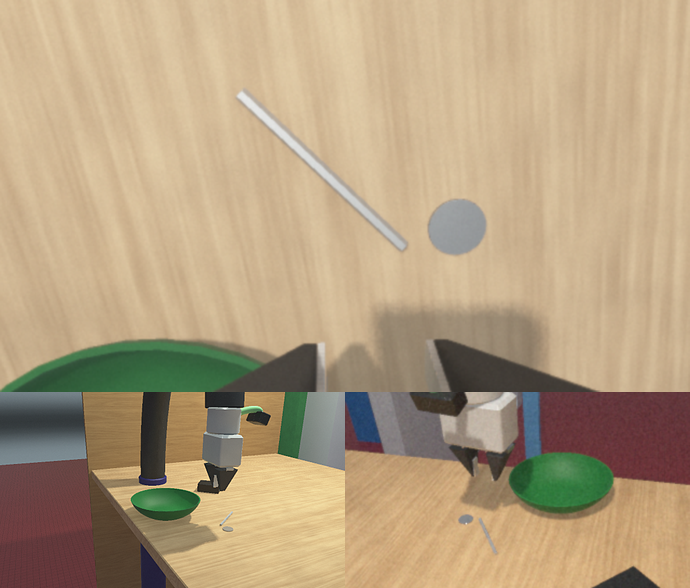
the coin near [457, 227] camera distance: 23cm
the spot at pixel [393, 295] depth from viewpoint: 24cm
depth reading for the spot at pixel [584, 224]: 23cm
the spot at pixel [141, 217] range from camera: 22cm
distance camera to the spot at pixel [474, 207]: 22cm
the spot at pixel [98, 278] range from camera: 23cm
